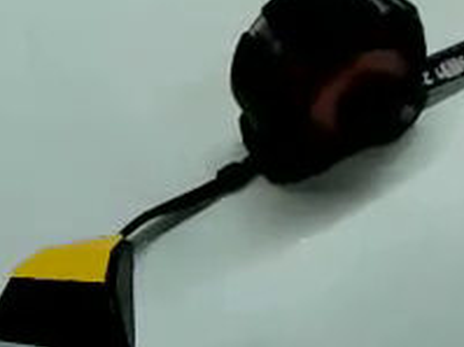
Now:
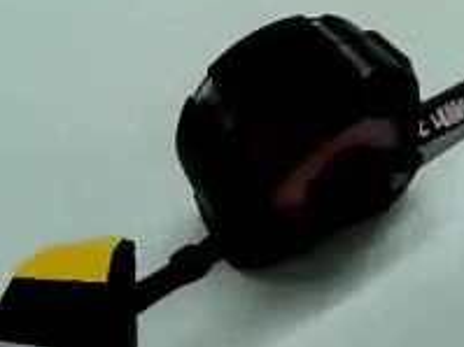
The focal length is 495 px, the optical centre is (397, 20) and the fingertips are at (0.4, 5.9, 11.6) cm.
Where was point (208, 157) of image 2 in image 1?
[258, 78]
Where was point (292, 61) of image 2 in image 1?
[326, 3]
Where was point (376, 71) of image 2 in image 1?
[391, 10]
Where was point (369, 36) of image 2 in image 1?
out of view
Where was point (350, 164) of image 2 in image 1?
[369, 88]
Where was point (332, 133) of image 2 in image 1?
[356, 57]
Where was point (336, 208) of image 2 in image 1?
[356, 129]
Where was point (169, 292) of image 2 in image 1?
[209, 205]
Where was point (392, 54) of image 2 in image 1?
[403, 3]
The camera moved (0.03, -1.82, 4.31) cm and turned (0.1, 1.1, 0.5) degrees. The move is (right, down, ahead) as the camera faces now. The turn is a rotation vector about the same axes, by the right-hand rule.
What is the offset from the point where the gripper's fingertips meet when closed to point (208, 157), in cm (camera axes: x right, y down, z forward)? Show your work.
Match in image 1: (258, 78)
Lens distortion: too large to triangulate
Depth ~ 13.9 cm
Right of the camera ~ -5.8 cm
Down from the camera ~ 4.2 cm
From the fingertips = (right, down, depth) - fingertips = (-5.8, 4.2, 13.9) - (0.4, 5.9, 11.6) = (-6.2, -1.7, 2.3) cm
If I closed now, would that point be between the fingertips? no
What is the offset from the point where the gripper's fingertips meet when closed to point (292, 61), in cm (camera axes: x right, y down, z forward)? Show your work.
Match in image 1: (326, 3)
Lens distortion: small
With the camera's turn undone = (326, 3) rotated by (-0.1, -1.1, -0.5) degrees = (316, 4)
Parallax in y = 4 - 61 = -57 px
Pixels from centre = 4 - 20 = -16 px
Depth = (focal length * move down - pixels from centre * move ahead) / parallax = (495 * (-1.82) - (-16) * 4.31) / (-57) = (-900.9 - (-68.96)) / (-57) = -831.94 / (-57) = 14.6 cm
Right of the camera = (x - centre x) * depth / focal length = (292 - 397) * 14.6 / 495 = -3.1 cm
Down from the camera = (y - centre y) * depth / focal length = (61 - 20) * 14.6 / 495 = 1.2 cm
From the fingertips = (right, down, depth) - fingertips = (-3.1, 1.2, 14.6) - (0.4, 5.9, 11.6) = (-3.5, -4.7, 3.0) cm
If I closed now, would that point be between the fingertips? no
